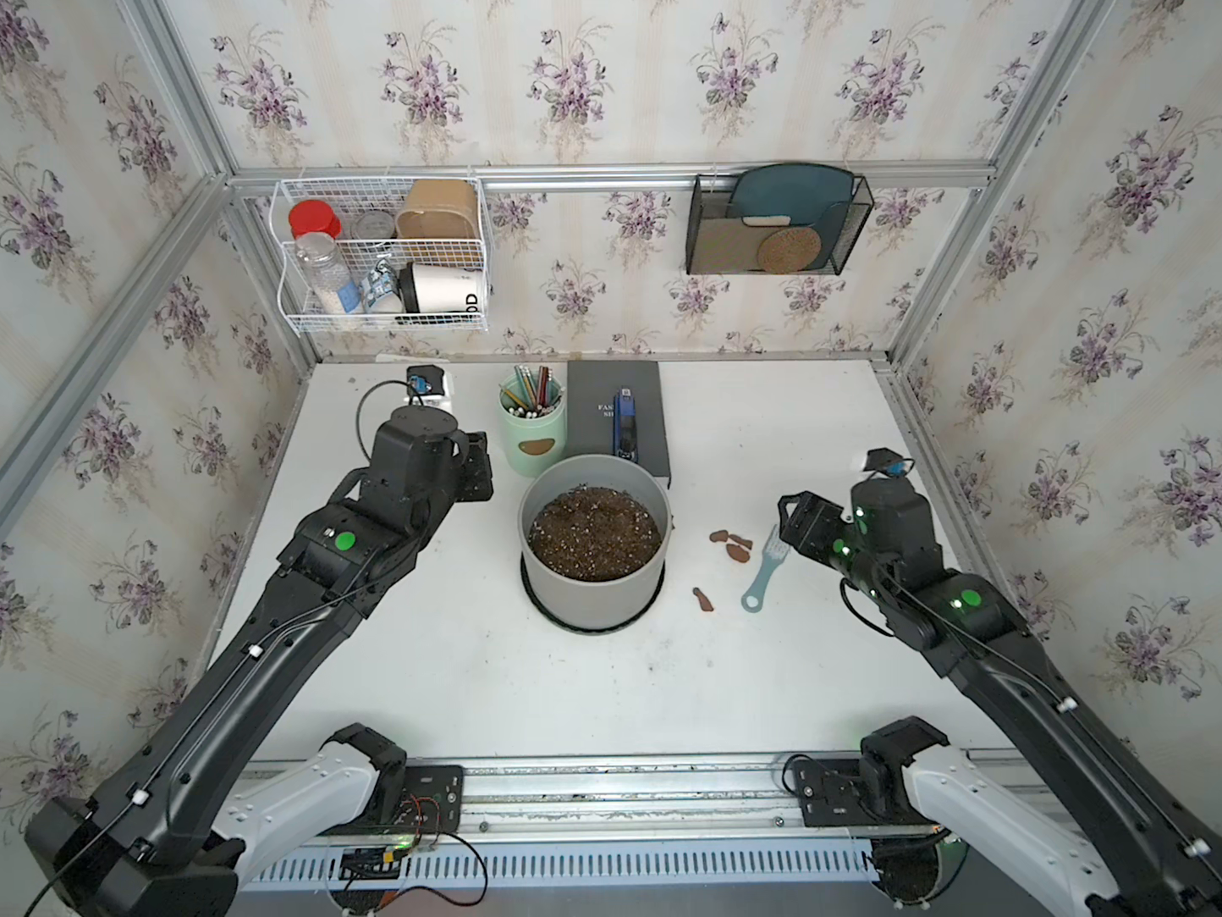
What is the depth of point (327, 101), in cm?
89.5
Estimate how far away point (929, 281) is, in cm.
113.5
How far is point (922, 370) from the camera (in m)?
1.219
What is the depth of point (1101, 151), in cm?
80.0
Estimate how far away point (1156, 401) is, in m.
0.762
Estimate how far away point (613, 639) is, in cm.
86.8
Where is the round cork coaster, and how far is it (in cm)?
(784, 251), 99.2 cm
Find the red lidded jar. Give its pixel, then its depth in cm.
(310, 216), 93.2 cm
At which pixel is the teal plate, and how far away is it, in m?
(813, 196), 0.950 m
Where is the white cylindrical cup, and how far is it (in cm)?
(423, 290), 94.2 cm
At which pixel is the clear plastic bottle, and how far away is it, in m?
(325, 280), 0.922 m
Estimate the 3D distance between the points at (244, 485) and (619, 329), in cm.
72.4
